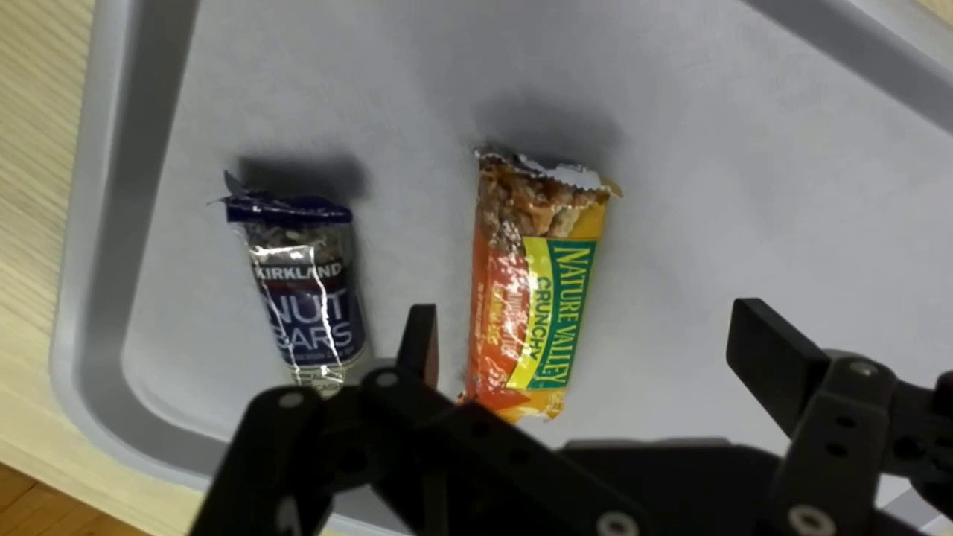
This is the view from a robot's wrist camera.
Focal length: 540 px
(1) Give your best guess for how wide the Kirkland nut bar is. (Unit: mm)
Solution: 35mm
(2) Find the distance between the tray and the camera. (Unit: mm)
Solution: 194mm
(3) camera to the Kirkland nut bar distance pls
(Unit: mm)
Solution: 195mm
